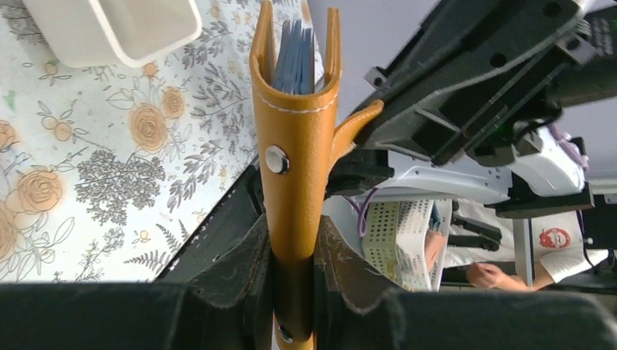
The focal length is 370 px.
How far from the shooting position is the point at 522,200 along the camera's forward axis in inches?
20.06

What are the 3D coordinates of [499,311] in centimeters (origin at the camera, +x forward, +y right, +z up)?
(3.2, 1.7, -1.2)

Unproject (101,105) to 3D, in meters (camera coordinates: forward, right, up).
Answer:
(0.275, -0.157, 0.053)

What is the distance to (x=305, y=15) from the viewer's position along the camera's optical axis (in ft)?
2.214

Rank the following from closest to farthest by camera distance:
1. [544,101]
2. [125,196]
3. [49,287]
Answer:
[49,287] < [544,101] < [125,196]

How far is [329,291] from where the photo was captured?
7.3cm

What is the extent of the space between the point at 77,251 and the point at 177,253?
0.325 feet

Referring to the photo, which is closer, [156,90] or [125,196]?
[125,196]

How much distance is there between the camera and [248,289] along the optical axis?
73 mm

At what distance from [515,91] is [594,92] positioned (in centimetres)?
8.2

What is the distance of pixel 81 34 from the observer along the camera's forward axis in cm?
22.0

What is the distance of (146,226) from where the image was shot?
1.004ft

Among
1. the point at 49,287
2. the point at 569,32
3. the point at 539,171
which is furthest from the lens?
the point at 539,171

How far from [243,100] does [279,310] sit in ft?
1.239

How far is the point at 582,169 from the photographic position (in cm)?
47.2

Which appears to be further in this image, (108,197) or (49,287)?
(108,197)

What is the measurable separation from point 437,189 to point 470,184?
42 mm

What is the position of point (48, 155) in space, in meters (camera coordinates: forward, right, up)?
(0.236, -0.169, 0.013)

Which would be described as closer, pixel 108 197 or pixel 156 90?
pixel 108 197

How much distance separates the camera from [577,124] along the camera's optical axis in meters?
0.690

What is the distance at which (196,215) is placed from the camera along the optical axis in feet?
1.197

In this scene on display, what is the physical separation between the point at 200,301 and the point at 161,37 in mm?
285

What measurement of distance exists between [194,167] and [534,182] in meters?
0.404
